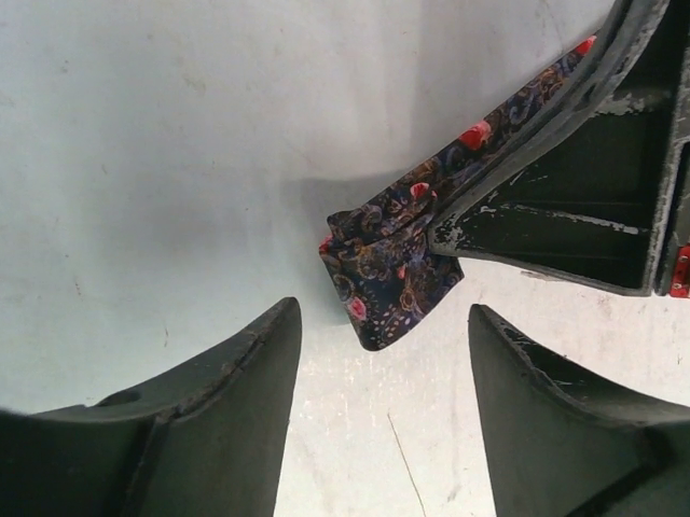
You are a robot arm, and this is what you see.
[request] How far does pixel (179, 54) lie from the point of view of this shot? [meters] No need to be exact. Tell me briefly.
[reply] Measured from the camera, pixel (179, 54) is 0.15 m away.
[request] Which sits closer to the camera, pixel (472, 338) or pixel (38, 489), in this frame? Answer in a sentence.
[reply] Comparing pixel (472, 338) and pixel (38, 489), the smaller distance from the camera belongs to pixel (38, 489).
[request] Work out how much farther pixel (329, 151) lies from the camera than pixel (46, 348) does. [meters] No need to be exact. Answer in a sentence.
[reply] The additional distance from the camera to pixel (329, 151), beyond pixel (46, 348), is 0.03 m.
[request] Depth to pixel (580, 311), please. [meters] No need to be exact. Answer in a sentence.
[reply] In this image, the depth of pixel (580, 311) is roughly 0.25 m.
[request] Distance of pixel (95, 387) from the lens? [meters] No need to be exact. Tell me briefly.
[reply] Judging by eye, pixel (95, 387) is 0.15 m from the camera.
[request] Estimate how far pixel (38, 489) lies from pixel (179, 54) in the physical scene. [meters] No need to be exact. Tell me briefly.
[reply] Between pixel (179, 54) and pixel (38, 489), the distance is 0.14 m.
